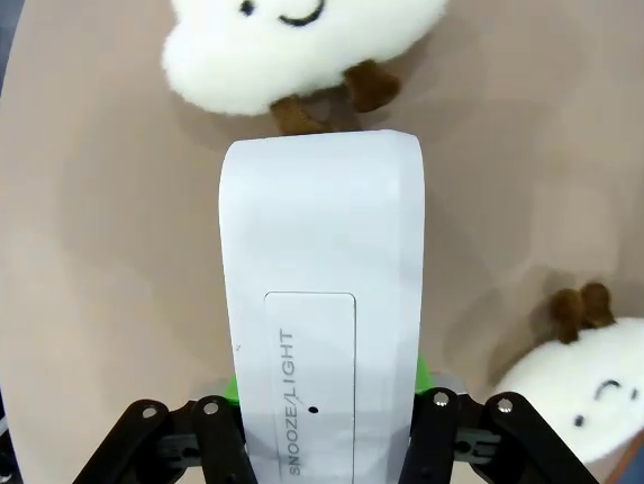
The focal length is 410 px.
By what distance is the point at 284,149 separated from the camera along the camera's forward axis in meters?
0.090

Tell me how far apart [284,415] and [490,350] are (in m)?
0.118

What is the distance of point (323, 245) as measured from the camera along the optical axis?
88 mm

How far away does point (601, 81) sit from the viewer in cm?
14.8

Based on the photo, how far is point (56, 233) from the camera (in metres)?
0.171

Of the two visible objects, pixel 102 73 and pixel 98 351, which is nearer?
pixel 102 73

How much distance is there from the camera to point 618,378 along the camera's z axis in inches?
5.46

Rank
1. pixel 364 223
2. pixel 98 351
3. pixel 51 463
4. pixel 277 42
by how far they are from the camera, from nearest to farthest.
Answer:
pixel 364 223 → pixel 277 42 → pixel 98 351 → pixel 51 463

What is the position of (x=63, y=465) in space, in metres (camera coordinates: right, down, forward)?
(-0.175, 0.153, 0.207)

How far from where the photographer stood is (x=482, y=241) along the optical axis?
166 millimetres

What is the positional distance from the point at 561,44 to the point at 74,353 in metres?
0.286

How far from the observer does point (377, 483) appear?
0.104 meters

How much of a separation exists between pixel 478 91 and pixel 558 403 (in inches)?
5.31

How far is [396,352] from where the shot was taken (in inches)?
3.70

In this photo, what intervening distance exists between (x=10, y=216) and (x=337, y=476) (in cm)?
19.8

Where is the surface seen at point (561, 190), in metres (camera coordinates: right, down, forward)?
(0.107, -0.023, 0.160)

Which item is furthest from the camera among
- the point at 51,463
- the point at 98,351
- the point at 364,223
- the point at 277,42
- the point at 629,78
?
the point at 51,463

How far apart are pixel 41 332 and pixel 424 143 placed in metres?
0.218

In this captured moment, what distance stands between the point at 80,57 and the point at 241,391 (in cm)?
16.2

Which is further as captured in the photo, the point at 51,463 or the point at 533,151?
the point at 51,463

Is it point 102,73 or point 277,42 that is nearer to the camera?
point 277,42

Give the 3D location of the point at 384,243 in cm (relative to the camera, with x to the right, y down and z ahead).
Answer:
(1.4, 0.0, 8.7)

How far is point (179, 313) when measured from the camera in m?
0.177
